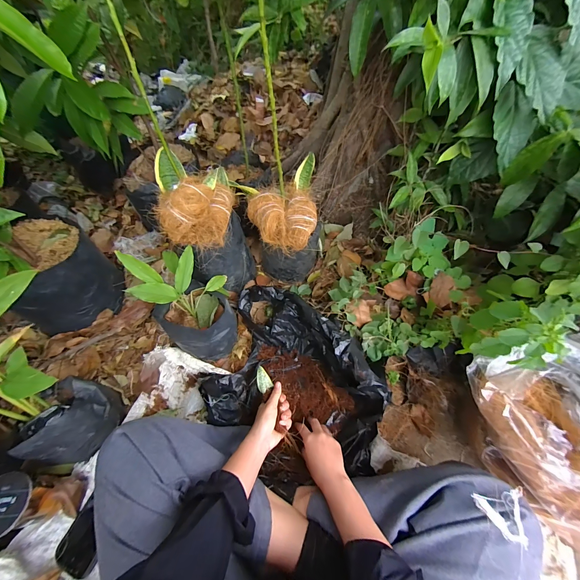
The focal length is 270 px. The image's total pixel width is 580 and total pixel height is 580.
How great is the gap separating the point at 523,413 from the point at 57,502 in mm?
879

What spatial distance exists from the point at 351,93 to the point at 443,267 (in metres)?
0.52

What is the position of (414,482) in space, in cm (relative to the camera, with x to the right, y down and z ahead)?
(20.0, 30.9, 43.8)

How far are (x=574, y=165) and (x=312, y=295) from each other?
55.1 centimetres

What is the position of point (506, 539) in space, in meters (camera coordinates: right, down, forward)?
(0.285, 0.329, 0.363)

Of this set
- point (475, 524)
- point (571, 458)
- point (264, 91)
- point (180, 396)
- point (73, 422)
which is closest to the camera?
point (475, 524)

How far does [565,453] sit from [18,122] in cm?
131.3

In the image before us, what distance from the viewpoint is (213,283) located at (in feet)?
2.16

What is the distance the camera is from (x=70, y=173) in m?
1.25

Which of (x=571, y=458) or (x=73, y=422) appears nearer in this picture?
(x=571, y=458)

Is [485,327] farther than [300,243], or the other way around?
[300,243]

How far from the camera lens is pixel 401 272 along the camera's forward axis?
0.61 metres

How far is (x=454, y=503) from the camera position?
397mm

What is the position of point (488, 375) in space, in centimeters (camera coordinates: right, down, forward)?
(35.5, 15.2, 48.9)

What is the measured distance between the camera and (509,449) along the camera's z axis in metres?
0.45

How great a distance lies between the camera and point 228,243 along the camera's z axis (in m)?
0.62

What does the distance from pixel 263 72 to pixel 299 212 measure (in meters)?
0.93

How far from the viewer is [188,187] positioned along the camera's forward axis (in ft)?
1.80

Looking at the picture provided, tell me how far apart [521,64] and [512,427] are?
0.56m

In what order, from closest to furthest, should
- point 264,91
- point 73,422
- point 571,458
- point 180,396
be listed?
point 571,458, point 73,422, point 180,396, point 264,91

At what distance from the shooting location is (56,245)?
0.69 meters

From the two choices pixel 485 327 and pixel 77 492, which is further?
pixel 77 492

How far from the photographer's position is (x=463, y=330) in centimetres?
50.3
